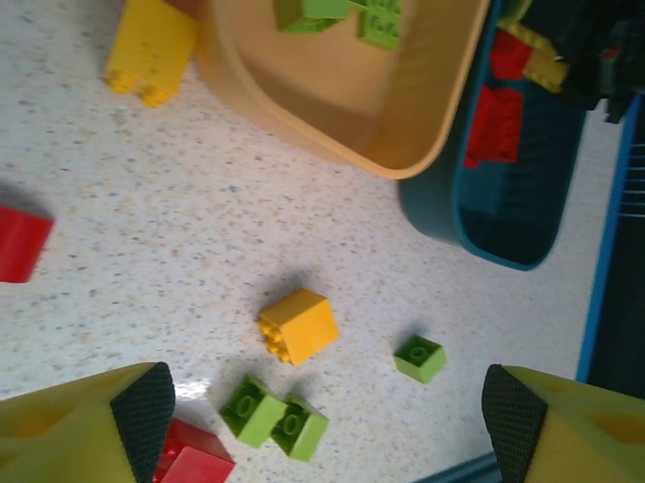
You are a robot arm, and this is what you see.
Vertical direction in the photo, the yellow brick at (155, 39) to the orange-yellow brick at (296, 326): down.
With the yellow brick at (155, 39) as the reference, the orange-yellow brick at (296, 326) lies to the right in the picture.
